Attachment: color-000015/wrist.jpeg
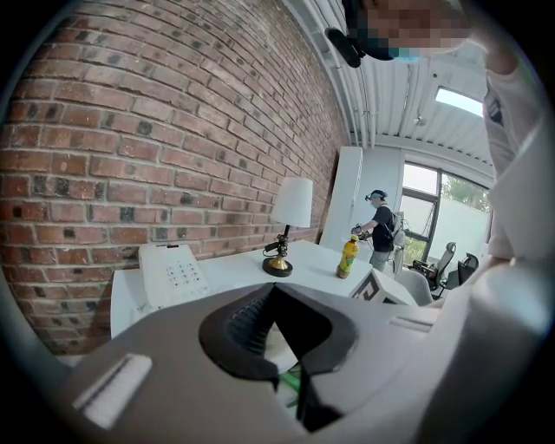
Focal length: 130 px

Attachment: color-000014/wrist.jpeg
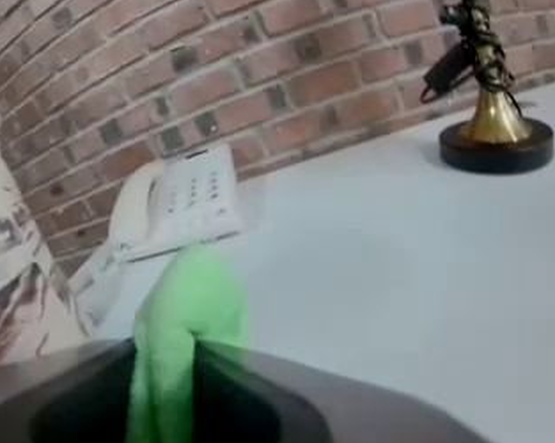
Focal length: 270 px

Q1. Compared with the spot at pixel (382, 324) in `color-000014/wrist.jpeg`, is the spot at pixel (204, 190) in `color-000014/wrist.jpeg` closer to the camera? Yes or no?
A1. no

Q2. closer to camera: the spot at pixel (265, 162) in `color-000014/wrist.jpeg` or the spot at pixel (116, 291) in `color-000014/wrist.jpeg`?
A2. spot at pixel (116, 291) in `color-000014/wrist.jpeg`

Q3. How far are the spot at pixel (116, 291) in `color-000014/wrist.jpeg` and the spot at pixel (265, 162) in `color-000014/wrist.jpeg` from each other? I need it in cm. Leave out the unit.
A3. 31.8

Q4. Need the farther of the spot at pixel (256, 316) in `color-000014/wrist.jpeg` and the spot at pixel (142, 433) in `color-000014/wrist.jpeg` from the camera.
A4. spot at pixel (256, 316) in `color-000014/wrist.jpeg`

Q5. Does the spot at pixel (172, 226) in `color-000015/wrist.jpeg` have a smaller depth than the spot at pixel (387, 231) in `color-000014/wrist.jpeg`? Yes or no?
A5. no

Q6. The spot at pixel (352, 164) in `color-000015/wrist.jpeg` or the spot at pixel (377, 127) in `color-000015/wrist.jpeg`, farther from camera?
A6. spot at pixel (377, 127) in `color-000015/wrist.jpeg`

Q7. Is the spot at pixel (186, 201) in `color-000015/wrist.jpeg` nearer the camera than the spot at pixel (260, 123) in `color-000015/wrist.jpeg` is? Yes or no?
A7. yes

